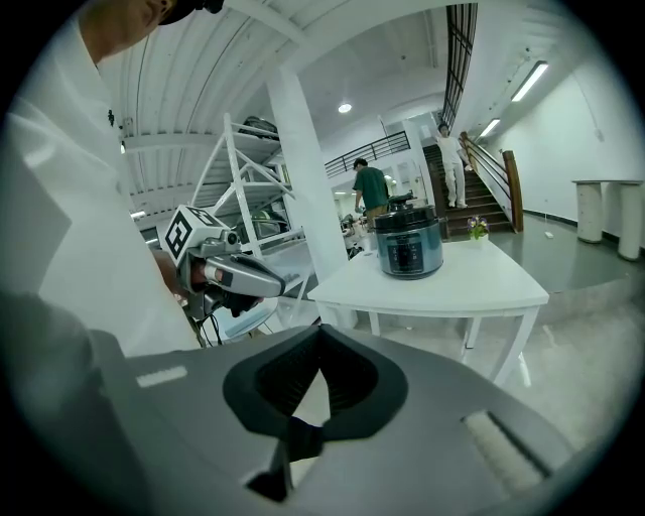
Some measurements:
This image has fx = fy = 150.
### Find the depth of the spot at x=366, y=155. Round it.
Roughly 606 cm

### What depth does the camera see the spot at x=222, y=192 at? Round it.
Roughly 181 cm

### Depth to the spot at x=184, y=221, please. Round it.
Roughly 16 cm

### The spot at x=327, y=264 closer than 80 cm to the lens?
No

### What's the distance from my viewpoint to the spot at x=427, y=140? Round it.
Roughly 467 cm

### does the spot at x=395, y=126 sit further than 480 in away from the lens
No

